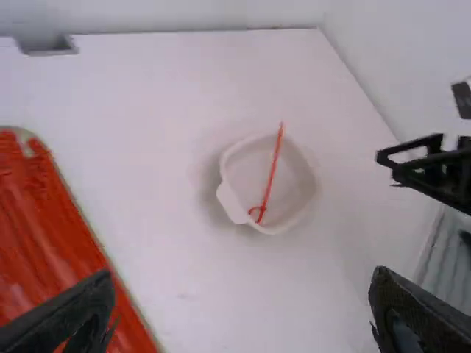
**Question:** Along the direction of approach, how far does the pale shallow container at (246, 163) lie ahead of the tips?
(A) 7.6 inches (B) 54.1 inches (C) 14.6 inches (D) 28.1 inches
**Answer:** (C)

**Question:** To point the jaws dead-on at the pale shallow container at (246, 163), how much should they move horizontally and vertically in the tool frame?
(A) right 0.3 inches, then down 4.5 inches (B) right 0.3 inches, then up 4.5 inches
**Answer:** (A)

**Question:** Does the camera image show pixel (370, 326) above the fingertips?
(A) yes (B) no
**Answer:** (B)

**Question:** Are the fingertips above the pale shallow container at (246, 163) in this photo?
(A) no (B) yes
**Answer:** (A)

